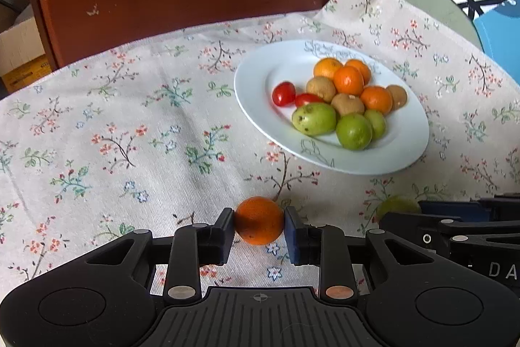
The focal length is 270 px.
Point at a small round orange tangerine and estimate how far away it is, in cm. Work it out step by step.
Location: (259, 220)
Edges: (259, 196), (259, 245)
Apparent span = 245 − 196 = 49 px
Actual span ≈ 2.8 cm
Distance = focal length × actual span ÷ apparent span = 270 × 2.8 ÷ 49 = 15.4 cm
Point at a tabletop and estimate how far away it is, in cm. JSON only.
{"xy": [79, 152], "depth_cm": 19.7}
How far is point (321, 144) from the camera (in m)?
0.215
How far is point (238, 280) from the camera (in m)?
0.149
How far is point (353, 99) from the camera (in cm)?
22.5
